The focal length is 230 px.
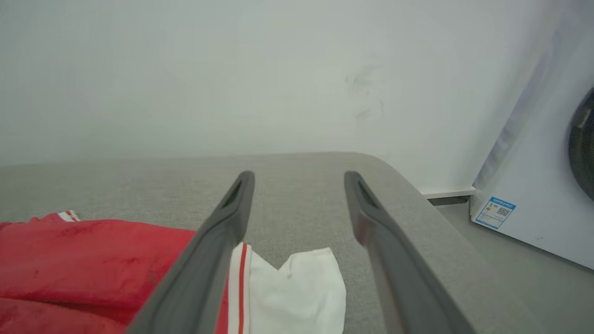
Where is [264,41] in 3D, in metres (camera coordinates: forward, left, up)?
(0.477, 0.066, 0.262)

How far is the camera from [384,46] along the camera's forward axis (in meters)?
0.524

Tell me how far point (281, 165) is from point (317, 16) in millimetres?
331

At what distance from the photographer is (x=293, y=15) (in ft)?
1.517

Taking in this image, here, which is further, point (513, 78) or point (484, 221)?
point (484, 221)

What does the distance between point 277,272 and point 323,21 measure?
1.618 feet

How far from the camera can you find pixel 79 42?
16.40 inches

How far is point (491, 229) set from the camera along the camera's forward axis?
0.827 m

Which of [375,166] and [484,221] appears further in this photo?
[484,221]

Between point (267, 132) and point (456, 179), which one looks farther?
point (456, 179)

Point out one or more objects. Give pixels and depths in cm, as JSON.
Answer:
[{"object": "white appliance", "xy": [533, 185], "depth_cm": 69.2}]

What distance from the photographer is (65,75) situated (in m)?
0.439

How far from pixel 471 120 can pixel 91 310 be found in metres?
0.898

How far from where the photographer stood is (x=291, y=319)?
0.182 metres

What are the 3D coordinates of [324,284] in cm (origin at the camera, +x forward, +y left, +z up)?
(20.9, -2.6, -11.2)

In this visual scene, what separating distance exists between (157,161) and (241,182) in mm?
363

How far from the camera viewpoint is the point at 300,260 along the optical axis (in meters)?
0.229

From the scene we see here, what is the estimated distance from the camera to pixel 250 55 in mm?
485
